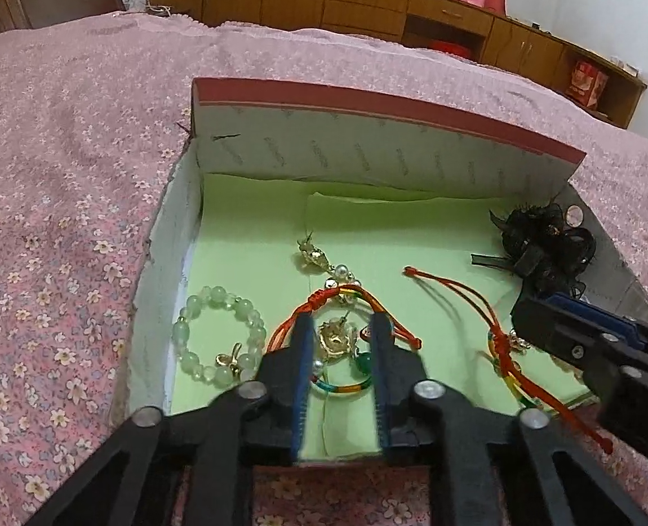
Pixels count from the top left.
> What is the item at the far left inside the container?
It is a bracelet of pale green beads with a small charm.
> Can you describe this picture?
A black gripper reaches toward an open box of bracelets and other small accessories, which sits on a pink floral cloth with wooden cabinets in the background.
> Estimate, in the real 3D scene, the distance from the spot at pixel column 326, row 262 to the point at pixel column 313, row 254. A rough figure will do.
9 millimetres
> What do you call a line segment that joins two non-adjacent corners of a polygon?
It is called a diagonal.
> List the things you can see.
Open box, green paper, beaded bracelet, red cord bracelets, black hair accessory, floral cloth, wooden cabinets, gripper
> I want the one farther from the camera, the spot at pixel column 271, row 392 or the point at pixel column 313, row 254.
The point at pixel column 313, row 254
